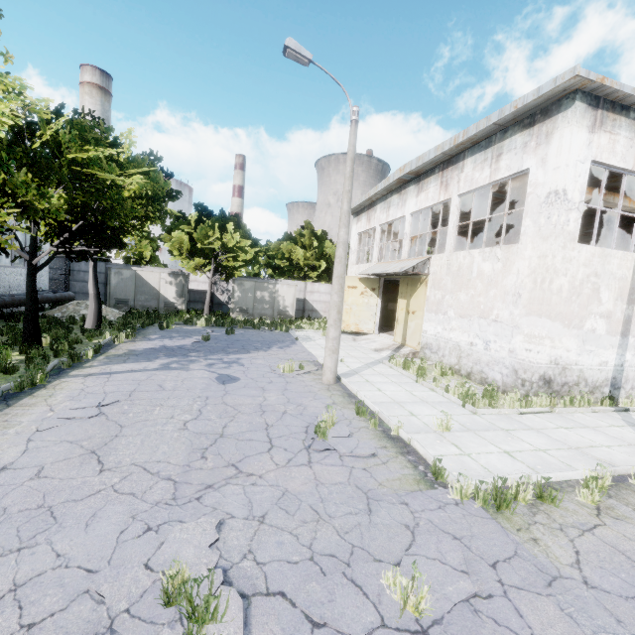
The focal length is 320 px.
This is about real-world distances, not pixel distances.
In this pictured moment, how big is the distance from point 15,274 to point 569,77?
92.4 feet

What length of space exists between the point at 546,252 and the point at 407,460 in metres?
8.49

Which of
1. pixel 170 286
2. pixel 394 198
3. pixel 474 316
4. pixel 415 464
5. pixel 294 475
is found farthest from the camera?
pixel 170 286

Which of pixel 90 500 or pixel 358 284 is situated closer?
pixel 90 500

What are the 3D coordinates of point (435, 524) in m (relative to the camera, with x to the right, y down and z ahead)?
(1.66, 2.93, 4.49)

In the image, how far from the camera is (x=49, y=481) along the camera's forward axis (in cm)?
463

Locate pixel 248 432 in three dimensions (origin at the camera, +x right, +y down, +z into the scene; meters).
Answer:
(-1.46, 2.43, 6.74)

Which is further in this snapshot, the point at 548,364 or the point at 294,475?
the point at 548,364

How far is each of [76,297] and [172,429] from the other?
26.8 metres

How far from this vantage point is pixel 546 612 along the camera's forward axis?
10.9 feet

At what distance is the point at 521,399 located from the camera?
9.99 m

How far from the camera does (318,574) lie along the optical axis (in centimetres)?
353

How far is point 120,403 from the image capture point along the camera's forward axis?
759 centimetres

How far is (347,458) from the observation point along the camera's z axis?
604 cm

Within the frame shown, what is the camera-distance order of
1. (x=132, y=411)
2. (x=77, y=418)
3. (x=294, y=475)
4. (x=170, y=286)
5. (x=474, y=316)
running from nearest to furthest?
1. (x=294, y=475)
2. (x=77, y=418)
3. (x=132, y=411)
4. (x=474, y=316)
5. (x=170, y=286)

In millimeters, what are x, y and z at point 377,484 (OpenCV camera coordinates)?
(1003, 2793, 5305)

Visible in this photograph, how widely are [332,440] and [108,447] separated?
420 cm

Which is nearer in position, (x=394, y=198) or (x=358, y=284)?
(x=394, y=198)

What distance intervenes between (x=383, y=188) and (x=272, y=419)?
17.9 m

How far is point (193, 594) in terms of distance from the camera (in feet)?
10.3

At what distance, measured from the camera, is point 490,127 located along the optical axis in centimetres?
1231

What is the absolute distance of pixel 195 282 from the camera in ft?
95.0

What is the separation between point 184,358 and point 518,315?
12338 mm
